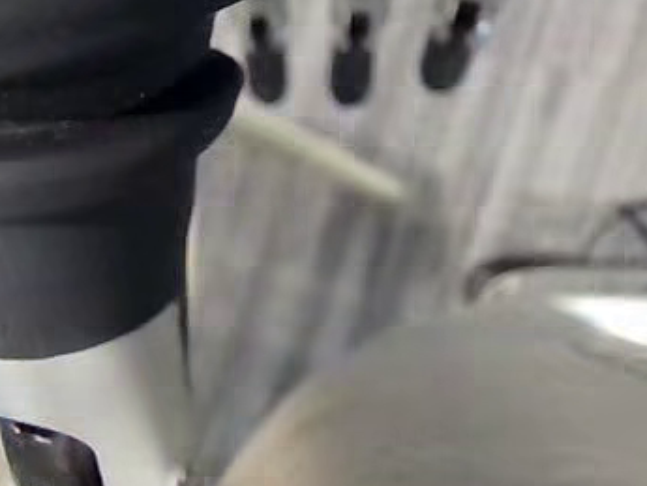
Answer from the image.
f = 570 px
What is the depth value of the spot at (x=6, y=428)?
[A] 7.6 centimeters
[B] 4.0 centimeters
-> A
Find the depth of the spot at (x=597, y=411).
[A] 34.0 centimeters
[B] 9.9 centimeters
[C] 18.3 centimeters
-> B
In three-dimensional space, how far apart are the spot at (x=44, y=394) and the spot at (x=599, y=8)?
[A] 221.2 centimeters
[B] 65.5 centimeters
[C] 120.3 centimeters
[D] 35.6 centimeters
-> B
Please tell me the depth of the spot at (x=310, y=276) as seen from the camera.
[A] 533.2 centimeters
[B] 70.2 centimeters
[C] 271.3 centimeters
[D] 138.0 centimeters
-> B
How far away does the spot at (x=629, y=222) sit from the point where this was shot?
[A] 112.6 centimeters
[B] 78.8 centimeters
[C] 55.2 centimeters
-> C
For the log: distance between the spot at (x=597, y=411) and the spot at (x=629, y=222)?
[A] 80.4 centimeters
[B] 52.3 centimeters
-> B
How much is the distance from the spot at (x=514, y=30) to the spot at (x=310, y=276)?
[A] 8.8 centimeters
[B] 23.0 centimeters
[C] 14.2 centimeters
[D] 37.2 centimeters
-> D
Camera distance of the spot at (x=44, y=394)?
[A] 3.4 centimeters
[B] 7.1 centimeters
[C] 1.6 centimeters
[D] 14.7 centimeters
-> B
